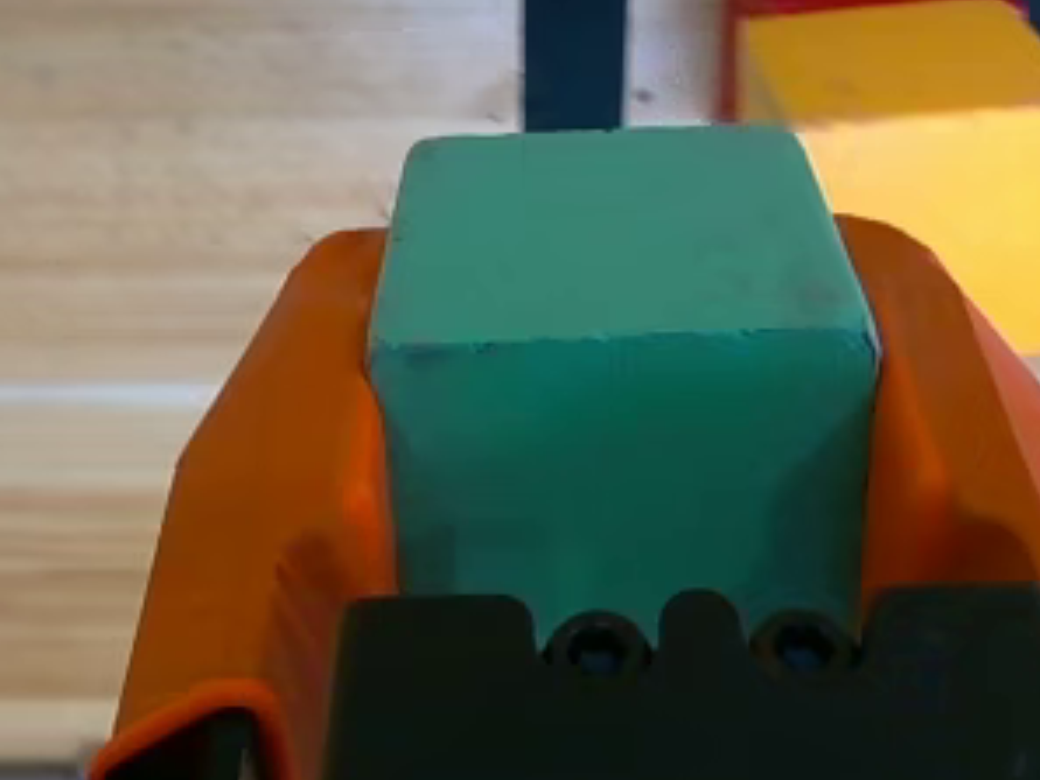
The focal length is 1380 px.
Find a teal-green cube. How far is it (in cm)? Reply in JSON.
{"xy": [621, 330], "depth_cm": 10.7}
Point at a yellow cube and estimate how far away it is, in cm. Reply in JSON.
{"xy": [940, 120], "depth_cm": 17.7}
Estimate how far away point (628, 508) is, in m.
0.114
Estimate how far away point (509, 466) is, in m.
0.112
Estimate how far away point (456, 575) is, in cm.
11.7
